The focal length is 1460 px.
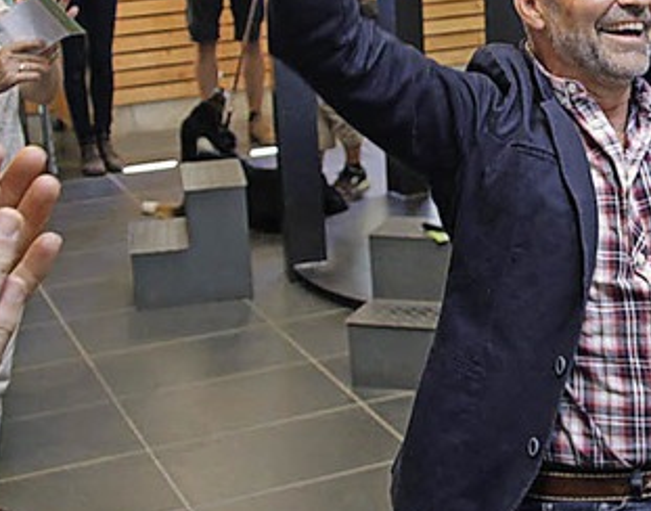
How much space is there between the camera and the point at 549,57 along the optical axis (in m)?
2.17

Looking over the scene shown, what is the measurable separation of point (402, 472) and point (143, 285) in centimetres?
337

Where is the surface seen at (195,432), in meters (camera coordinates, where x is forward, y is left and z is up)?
(4.22, 0.37, -0.50)

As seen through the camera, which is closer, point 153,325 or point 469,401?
point 469,401

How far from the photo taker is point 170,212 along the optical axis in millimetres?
6274

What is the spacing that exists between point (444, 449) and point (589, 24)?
2.10ft

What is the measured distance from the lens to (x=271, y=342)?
4939 millimetres

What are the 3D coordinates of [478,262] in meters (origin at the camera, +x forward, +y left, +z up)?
(2.05, -0.21, -0.01)

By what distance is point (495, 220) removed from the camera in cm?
204

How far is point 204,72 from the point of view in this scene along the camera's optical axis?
764 cm

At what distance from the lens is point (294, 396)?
4.43 meters

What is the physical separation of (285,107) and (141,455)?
1.86 m

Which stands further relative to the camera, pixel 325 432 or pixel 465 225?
pixel 325 432

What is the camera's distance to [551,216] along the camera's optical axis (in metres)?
2.00

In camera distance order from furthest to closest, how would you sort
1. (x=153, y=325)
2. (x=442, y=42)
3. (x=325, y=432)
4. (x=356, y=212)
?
(x=442, y=42) > (x=356, y=212) > (x=153, y=325) > (x=325, y=432)

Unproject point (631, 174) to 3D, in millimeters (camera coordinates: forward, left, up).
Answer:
(2053, -433, 114)

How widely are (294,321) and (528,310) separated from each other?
3.17 m

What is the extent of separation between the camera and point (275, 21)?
1927 mm

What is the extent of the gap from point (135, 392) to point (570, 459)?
2.72m

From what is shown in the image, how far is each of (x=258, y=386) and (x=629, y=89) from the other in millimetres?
2570

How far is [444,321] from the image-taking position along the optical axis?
2.08 meters

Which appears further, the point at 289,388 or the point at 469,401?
the point at 289,388

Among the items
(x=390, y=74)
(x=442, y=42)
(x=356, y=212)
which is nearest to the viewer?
(x=390, y=74)
